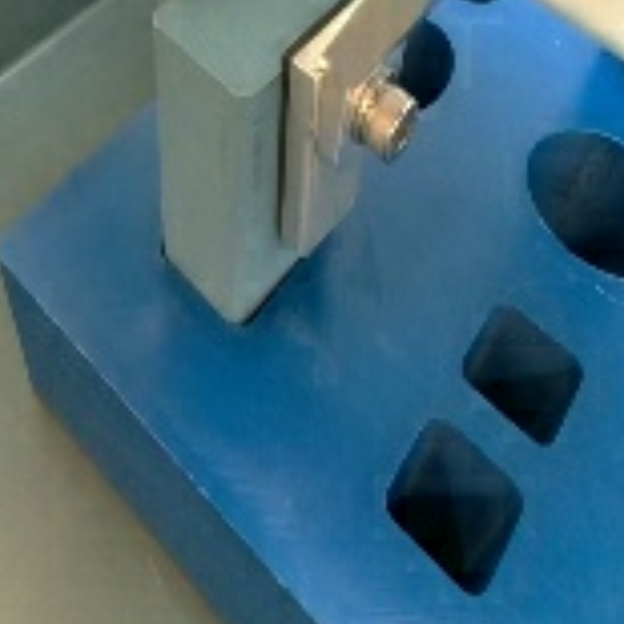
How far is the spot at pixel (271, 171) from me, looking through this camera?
4.9 inches
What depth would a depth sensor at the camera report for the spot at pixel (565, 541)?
5.3 inches
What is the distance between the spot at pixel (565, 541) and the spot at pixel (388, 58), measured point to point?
3.2 inches
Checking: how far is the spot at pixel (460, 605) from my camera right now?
4.9 inches
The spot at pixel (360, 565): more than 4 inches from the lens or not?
Yep
